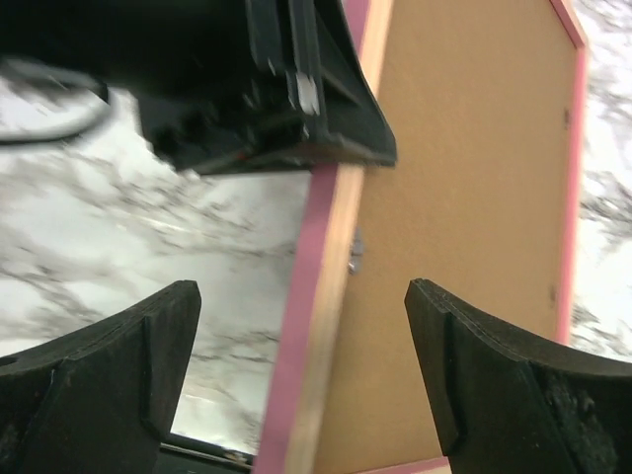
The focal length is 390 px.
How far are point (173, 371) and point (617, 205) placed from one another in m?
0.485

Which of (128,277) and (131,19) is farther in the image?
(128,277)

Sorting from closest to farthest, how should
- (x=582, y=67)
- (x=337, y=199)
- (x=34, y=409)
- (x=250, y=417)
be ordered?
(x=34, y=409)
(x=337, y=199)
(x=250, y=417)
(x=582, y=67)

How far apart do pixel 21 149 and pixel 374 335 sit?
1.196 feet

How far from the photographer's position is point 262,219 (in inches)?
14.56

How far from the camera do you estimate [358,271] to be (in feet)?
0.619

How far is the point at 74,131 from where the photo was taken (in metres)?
0.361

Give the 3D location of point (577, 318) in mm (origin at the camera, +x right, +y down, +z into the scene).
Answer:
(265, 81, 394)

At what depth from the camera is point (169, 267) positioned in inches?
13.87

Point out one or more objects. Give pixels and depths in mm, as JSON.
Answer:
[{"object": "backing", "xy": [464, 197], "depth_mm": 260}]

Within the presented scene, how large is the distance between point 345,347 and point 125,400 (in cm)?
10.6

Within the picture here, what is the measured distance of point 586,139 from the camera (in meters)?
0.429

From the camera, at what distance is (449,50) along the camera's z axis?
9.79 inches

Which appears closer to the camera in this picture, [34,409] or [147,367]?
[34,409]

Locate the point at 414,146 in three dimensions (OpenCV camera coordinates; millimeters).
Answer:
(55, -53, 222)

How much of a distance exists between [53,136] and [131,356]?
13.89 inches

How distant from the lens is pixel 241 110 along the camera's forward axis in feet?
0.367

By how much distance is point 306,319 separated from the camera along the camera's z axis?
0.516 ft
